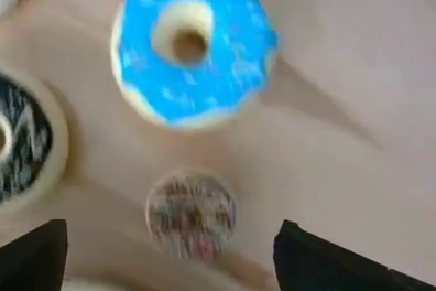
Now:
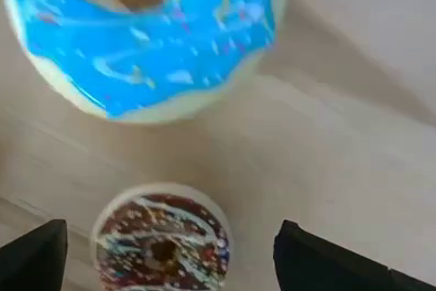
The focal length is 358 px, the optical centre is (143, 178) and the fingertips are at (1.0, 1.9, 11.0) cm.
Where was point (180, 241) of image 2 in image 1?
[204, 207]
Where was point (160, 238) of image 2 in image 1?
[191, 203]
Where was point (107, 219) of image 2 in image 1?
[158, 189]
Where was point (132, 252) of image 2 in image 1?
[173, 212]
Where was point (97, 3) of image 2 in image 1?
[165, 58]
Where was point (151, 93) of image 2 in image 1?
[193, 108]
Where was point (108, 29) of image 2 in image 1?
[170, 72]
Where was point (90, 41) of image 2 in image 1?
[160, 78]
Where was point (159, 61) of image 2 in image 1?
[199, 91]
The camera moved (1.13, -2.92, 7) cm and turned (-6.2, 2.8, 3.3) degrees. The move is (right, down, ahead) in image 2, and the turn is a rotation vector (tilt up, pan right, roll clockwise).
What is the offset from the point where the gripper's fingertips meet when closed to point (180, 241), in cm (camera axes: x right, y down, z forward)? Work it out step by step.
Match in image 1: (204, 207)
Lens distortion: small
Corrected for the turn = (204, 207) rotated by (6.2, -2.8, -3.3) degrees = (186, 165)
Shift in y = 165 - 241 = -76 px
Pixels from centre = 165 - 178 = -13 px
Depth = (focal length * move down - pixels from centre * move ahead) / shift = (358 * (-2.92) - (-13) * 7) / (-76) = (-1045.36 - (-91)) / (-76) = -954.36 / (-76) = 12.6 cm
Right of the camera = (x - centre x) * depth / focal length = (180 - 143) * 12.6 / 358 = 1.3 cm
Down from the camera = (y - centre y) * depth / focal length = (241 - 178) * 12.6 / 358 = 2.2 cm
From the fingertips = (right, down, depth) - fingertips = (1.3, 2.2, 12.6) - (1.0, 1.9, 11.0) = (0.3, 0.3, 1.6) cm
Between the fingers? maybe
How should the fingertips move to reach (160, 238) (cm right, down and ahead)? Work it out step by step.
Match in image 1: (191, 203)
Lens distortion: small
Corrected for the turn = (191, 203) rotated by (6.2, -2.8, -3.3) degrees = (173, 162)
Shift in y = 162 - 238 = -76 px
Pixels from centre = 162 - 178 = -16 px
Depth = (focal length * move down - pixels from centre * move ahead) / shift = (358 * (-2.92) - (-16) * 7) / (-76) = (-1045.36 - (-112)) / (-76) = -933.36 / (-76) = 12.3 cm
Right of the camera = (x - centre x) * depth / focal length = (160 - 143) * 12.3 / 358 = 0.6 cm
Down from the camera = (y - centre y) * depth / focal length = (238 - 178) * 12.3 / 358 = 2.1 cm
From the fingertips = (right, down, depth) - fingertips = (0.6, 2.1, 12.3) - (1.0, 1.9, 11.0) = (-0.4, 0.2, 1.3) cm
Between the fingers? maybe
